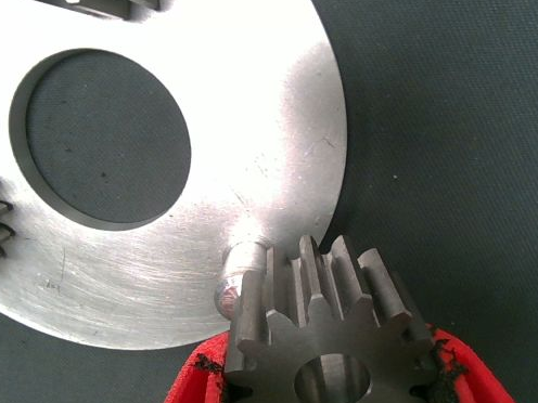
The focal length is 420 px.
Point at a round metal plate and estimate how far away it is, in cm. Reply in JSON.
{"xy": [239, 51], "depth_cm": 10.7}
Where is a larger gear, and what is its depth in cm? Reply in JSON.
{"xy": [359, 338], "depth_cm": 7.6}
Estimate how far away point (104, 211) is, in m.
0.129
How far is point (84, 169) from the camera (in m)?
0.125
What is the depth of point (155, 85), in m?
0.116
